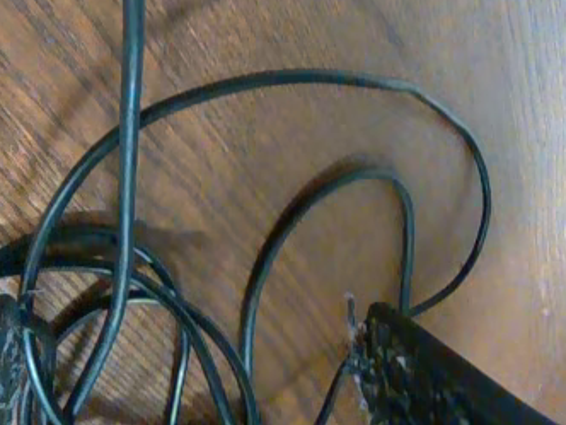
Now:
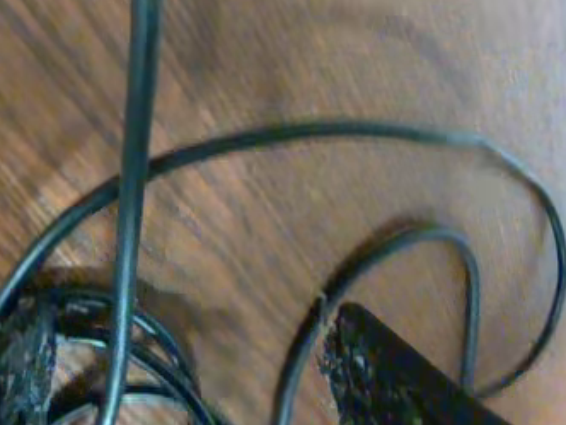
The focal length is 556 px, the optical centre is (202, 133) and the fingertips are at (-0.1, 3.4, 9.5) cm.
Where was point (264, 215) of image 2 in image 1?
[222, 157]
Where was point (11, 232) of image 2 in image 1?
[21, 170]
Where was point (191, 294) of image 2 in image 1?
[167, 223]
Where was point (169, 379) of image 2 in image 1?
[158, 294]
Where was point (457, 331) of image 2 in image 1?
[394, 260]
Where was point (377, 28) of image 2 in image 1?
out of view
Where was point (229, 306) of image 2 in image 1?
[196, 231]
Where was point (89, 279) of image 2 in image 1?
[94, 220]
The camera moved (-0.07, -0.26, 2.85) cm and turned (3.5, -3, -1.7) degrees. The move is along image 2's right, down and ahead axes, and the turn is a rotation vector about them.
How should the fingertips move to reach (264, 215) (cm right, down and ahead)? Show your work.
Same point in image 1: (222, 157)
Lens distortion: small
Corrected for the turn = (222, 157) rotated by (-3.5, 3, 1.7) degrees = (250, 192)
Parallax in y = 192 − 215 = -23 px
Pixels from centre = 192 − 133 = 59 px
Depth = (focal length × move down − pixels from centre × move ahead) ÷ parallax = (556 × (-0.26) − 59 × 2.85) ÷ (-23) = (-144.56 − 168.15) ÷ (-23) = -312.71 ÷ (-23) = 13.6 cm
Right of the camera = (x − centre x) × depth ÷ focal length = (264 − 202) × 13.6 ÷ 556 = 1.5 cm
Down from the camera = (y − centre y) × depth ÷ focal length = (215 − 133) × 13.6 ÷ 556 = 2.0 cm
Offset = (right, down, depth) − fingertips = (1.5, 2.0, 13.6) − (-0.1, 3.4, 9.5) = (1.6, -1.4, 4.1) cm
Would closing now pinch that exact spot? no
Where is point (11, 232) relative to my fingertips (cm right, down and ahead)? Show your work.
Same point in image 1: (21, 170)
Lens distortion: small
Corrected for the turn = (21, 170) rotated by (-3.5, 3, 1.7) degrees = (50, 199)
Parallax in x = 50 − 11 = 39 px
Pixels from centre = 50 − 202 = -152 px
Depth = (focal length × move right − pixels from centre × move ahead) ÷ parallax = (556 × (-0.07) − (-152) × 2.85) ÷ 39 = (-38.92 − (-433.2)) ÷ 39 = 394.28 ÷ 39 = 10.1 cm
Right of the camera = (x − centre x) × depth ÷ focal length = (11 − 202) × 10.1 ÷ 556 = -3.5 cm
Down from the camera = (y − centre y) × depth ÷ focal length = (232 − 133) × 10.1 ÷ 556 = 1.8 cm
Offset = (right, down, depth) − fingertips = (-3.5, 1.8, 10.1) − (-0.1, 3.4, 9.5) = (-3.4, -1.6, 0.6) cm
Would closing now pinch that exact spot? maybe
